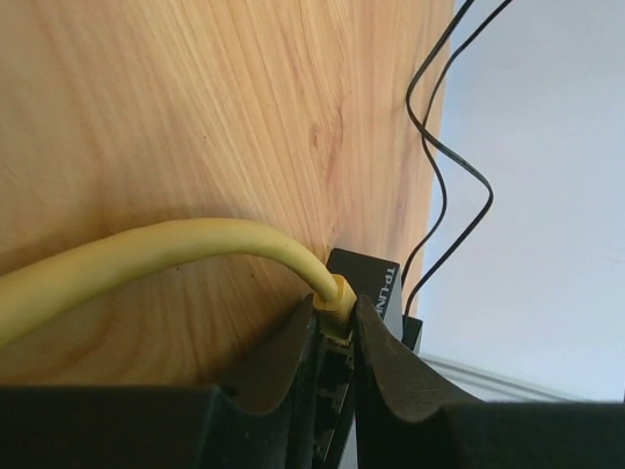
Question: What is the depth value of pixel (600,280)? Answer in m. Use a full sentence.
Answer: Measured from the camera, pixel (600,280) is 0.524 m away.

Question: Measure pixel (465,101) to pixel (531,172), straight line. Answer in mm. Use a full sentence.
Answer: The direct distance between pixel (465,101) and pixel (531,172) works out to 104 mm.

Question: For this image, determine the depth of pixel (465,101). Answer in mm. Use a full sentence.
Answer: Relative to the camera, pixel (465,101) sits at a depth of 400 mm.

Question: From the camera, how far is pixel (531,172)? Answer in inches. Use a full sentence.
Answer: Pixel (531,172) appears at a camera distance of 17.1 in.

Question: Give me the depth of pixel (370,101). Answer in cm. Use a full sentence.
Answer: The range from the camera to pixel (370,101) is 17.1 cm.

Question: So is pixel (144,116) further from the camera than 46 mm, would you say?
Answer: yes

